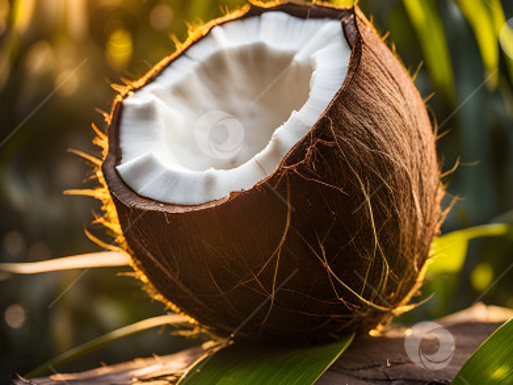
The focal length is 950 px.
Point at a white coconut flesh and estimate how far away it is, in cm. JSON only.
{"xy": [231, 107], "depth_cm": 35.9}
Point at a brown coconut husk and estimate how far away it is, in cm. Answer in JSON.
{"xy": [301, 209], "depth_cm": 29.8}
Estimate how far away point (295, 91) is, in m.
0.354
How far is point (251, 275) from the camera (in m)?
0.305
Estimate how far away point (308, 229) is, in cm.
30.1
